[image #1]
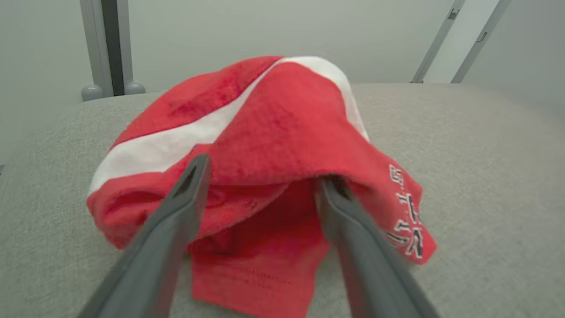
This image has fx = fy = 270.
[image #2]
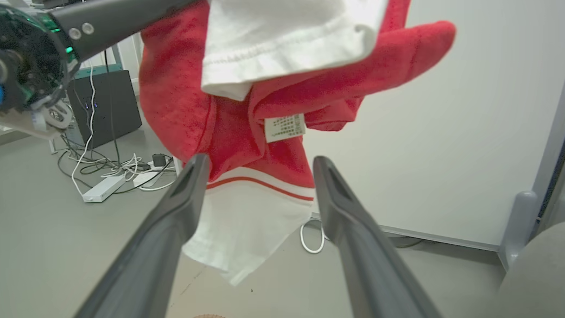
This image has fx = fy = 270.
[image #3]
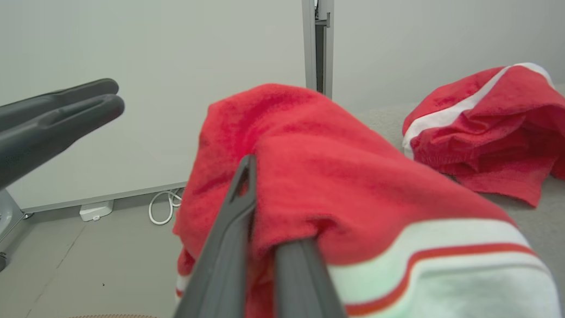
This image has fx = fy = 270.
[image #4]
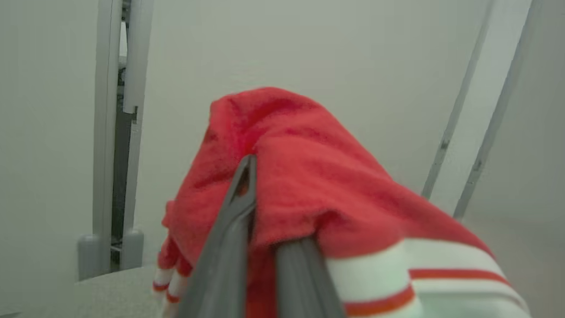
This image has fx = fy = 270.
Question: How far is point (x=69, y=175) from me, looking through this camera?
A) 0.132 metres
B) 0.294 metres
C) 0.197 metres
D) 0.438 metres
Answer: D)

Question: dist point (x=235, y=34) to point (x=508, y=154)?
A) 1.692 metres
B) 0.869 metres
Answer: B)

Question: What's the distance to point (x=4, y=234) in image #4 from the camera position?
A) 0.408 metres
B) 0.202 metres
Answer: A)

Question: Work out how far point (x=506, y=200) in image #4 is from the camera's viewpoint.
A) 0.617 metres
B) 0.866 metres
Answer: B)

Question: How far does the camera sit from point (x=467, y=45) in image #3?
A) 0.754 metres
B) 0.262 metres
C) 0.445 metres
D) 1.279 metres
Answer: A)

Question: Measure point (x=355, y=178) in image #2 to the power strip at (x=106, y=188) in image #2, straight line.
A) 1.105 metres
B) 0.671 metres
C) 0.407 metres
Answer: A)

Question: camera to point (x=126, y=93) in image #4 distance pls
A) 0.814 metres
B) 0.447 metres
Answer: B)

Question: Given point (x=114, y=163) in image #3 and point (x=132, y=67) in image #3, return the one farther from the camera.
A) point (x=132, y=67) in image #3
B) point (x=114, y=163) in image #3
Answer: B)

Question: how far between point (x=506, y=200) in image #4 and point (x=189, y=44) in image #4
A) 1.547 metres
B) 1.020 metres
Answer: B)

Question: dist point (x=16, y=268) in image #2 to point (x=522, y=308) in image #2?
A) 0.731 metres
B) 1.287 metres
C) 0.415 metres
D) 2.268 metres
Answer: B)

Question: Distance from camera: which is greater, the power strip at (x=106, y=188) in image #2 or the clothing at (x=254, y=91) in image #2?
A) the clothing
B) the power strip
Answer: B)

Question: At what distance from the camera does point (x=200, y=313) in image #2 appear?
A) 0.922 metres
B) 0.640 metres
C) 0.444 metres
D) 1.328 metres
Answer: B)

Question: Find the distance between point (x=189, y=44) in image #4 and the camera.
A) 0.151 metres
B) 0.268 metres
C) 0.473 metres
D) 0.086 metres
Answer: C)

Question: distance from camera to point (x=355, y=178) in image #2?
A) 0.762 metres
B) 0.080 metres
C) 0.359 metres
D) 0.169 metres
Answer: A)

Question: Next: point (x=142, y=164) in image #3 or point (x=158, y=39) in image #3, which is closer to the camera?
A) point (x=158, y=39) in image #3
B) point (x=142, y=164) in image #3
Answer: A)

